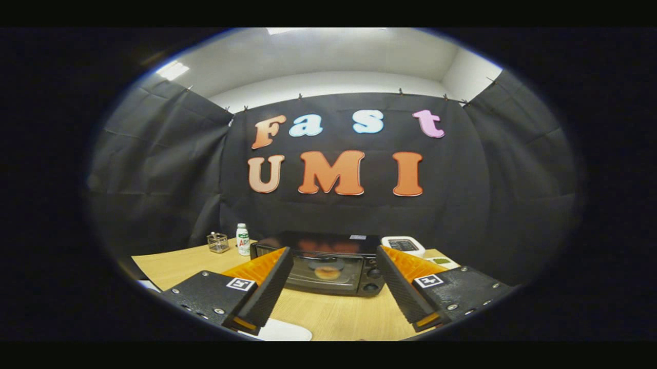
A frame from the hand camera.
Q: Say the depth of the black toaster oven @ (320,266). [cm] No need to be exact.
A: 37cm
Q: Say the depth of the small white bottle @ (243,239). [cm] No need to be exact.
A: 64cm
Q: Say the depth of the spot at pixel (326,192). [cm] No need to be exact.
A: 90cm
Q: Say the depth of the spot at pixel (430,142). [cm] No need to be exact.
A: 79cm
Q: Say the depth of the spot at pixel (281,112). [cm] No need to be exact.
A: 101cm
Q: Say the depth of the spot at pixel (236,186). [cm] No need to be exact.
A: 104cm
